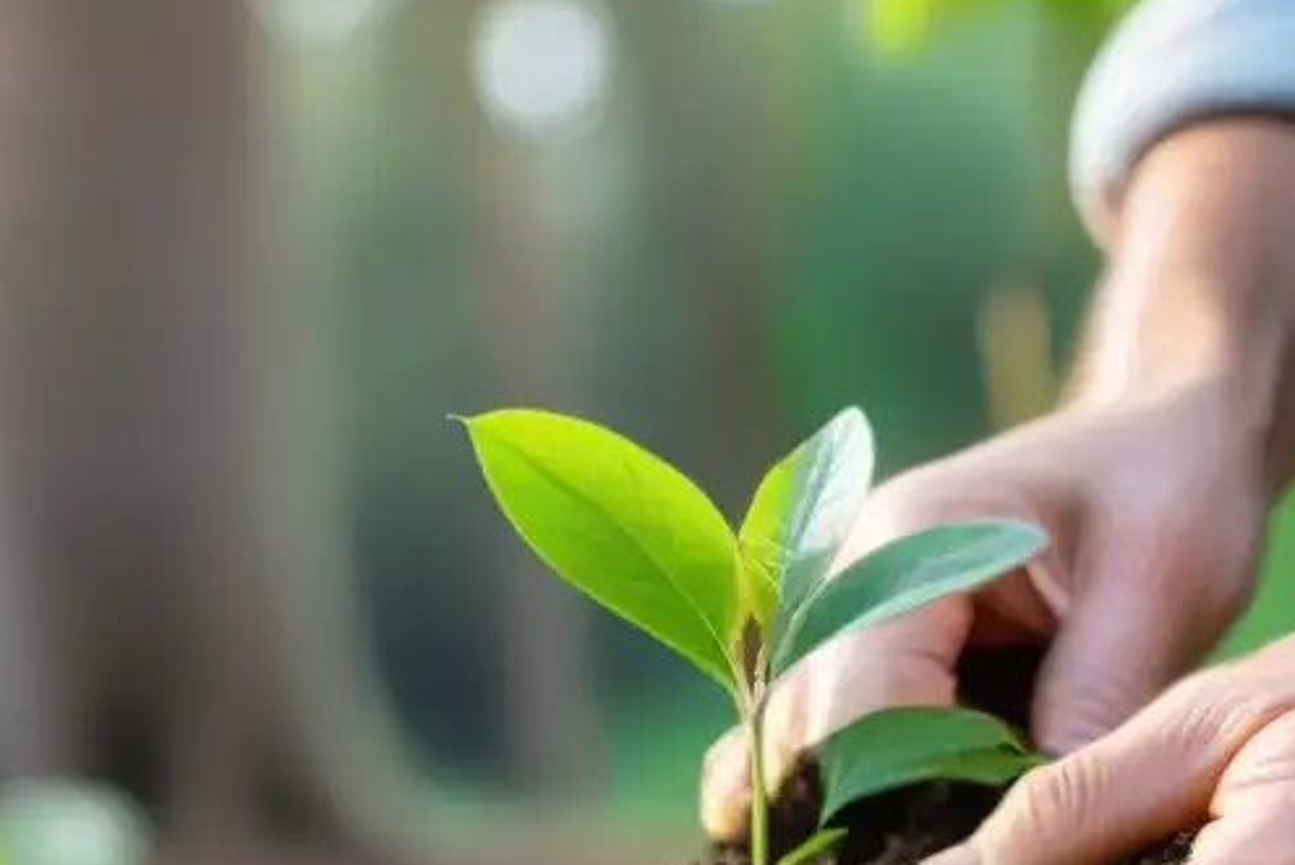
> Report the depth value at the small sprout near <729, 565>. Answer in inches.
Roughly 30.9 inches from the viewpoint.
